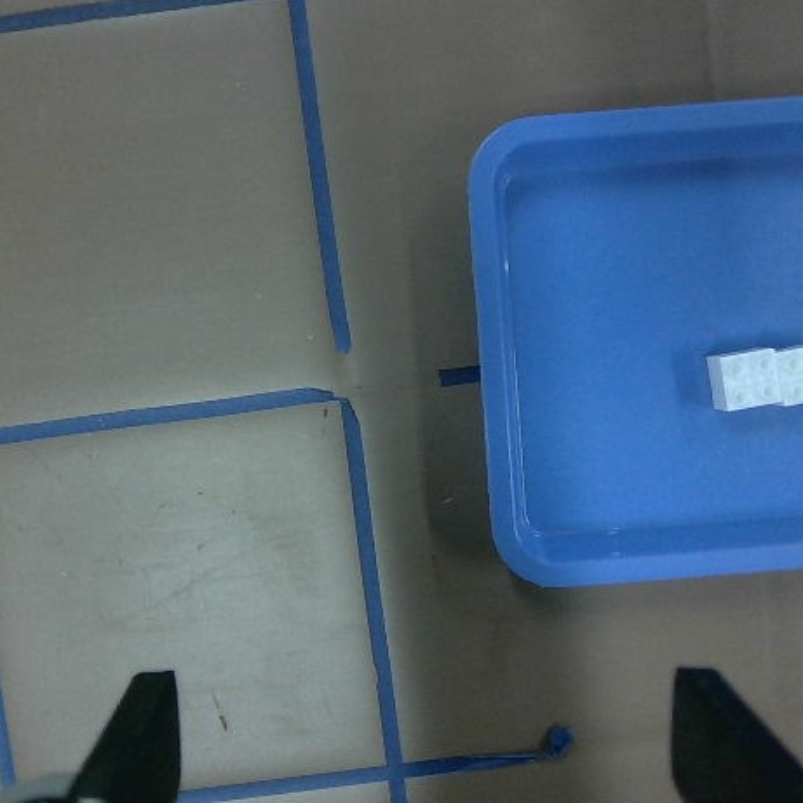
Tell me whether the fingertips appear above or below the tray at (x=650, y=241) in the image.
Below
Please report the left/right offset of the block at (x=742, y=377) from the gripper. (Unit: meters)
Right 0.205m
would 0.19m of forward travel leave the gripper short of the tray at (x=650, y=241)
Yes
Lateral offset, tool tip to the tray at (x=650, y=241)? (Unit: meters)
Right 0.156m
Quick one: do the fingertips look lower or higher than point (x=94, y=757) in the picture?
Higher
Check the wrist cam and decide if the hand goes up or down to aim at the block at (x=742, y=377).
Up
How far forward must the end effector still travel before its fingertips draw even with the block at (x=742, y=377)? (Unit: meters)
0.309m
